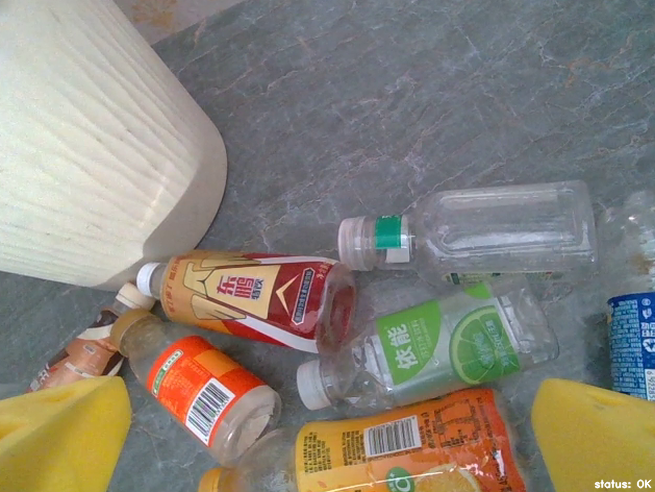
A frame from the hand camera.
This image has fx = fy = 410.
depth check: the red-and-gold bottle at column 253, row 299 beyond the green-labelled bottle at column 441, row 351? yes
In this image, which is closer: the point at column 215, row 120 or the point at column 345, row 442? the point at column 345, row 442
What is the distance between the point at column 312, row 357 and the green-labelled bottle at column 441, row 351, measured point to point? 11.8 cm
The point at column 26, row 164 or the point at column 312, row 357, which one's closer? the point at column 26, row 164
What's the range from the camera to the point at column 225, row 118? 44.1 cm
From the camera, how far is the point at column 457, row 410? 22.8 cm
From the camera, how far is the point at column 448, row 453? 21.7 cm
